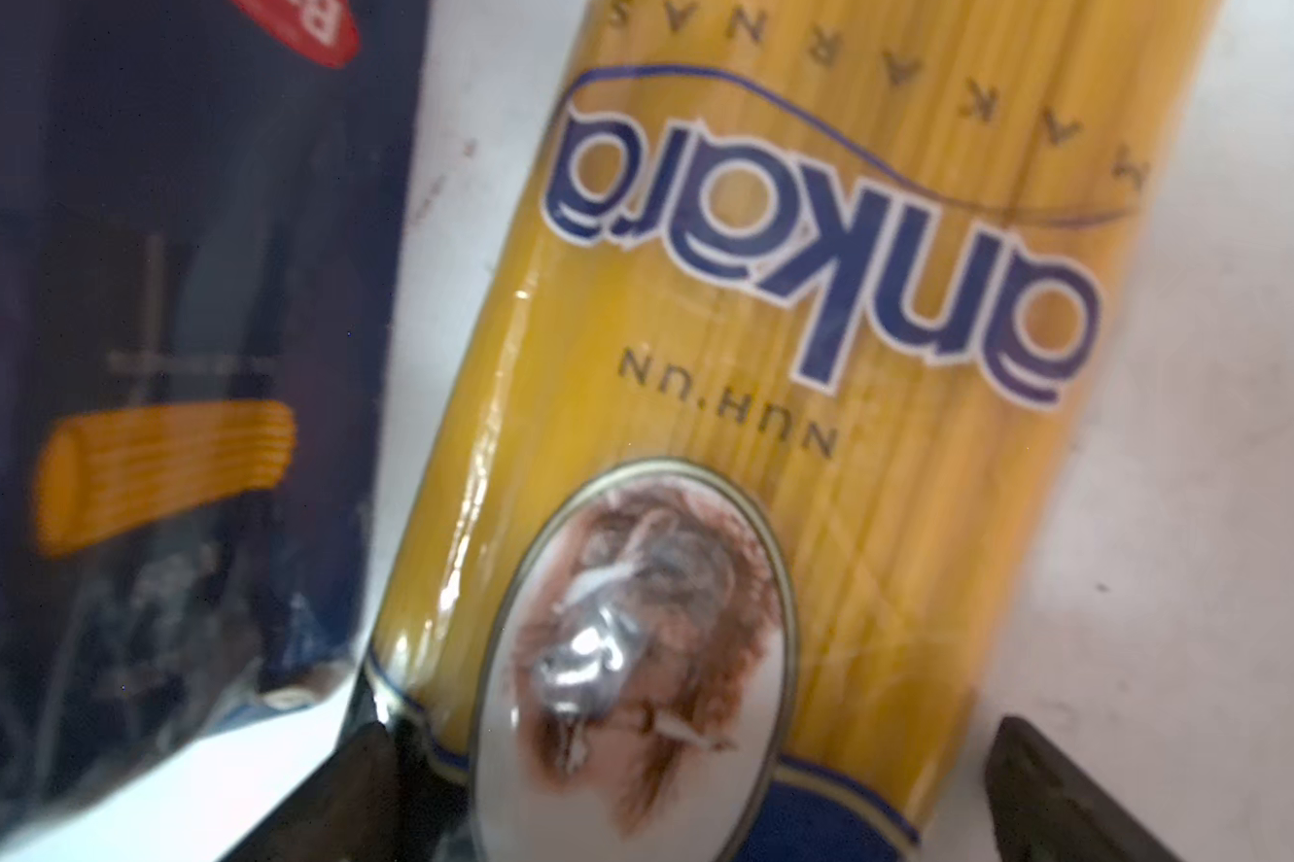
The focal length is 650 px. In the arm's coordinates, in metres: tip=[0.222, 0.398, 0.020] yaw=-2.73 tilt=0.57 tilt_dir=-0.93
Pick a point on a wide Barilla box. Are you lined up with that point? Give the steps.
Wide Barilla box: at (108, 3)
Going straight down, the gripper lands at: (694, 757)
Offset right in the picture: about -0.055 m
Offset up in the picture: about 0.084 m
Picture right, in the arm's axes = (cos(yaw), sin(yaw)) = (cos(-2.73), sin(-2.73)) = (-0.916, -0.400)
Picture up, in the arm's axes = (-sin(yaw), cos(yaw)) = (0.400, -0.916)
Move = offset right * picture right + offset up * picture up = -0.055 * (-0.916, -0.400) + 0.084 * (0.400, -0.916) = (0.084, -0.055) m
Target = tip + move = (0.222, 0.398) + (0.084, -0.055) = (0.306, 0.343) m
Length of the move = sqrt(0.084^2 + (-0.055)^2) = 0.100 m
Lined up (within 0.02 m)? 0.100 >= 0.02, so no
